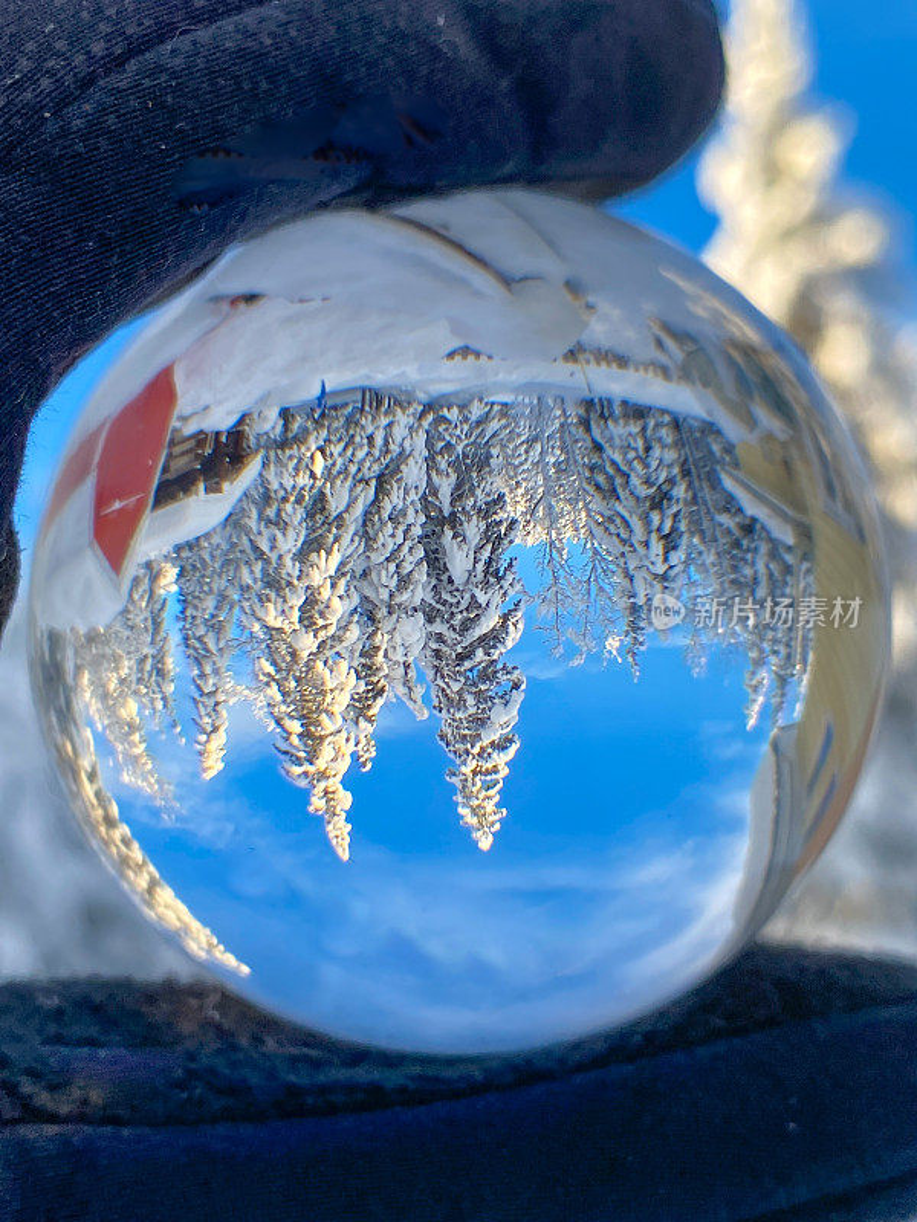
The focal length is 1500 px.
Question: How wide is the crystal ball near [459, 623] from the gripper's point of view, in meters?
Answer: 0.075m, roughly.

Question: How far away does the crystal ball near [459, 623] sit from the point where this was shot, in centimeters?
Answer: About 12.5cm from the camera.

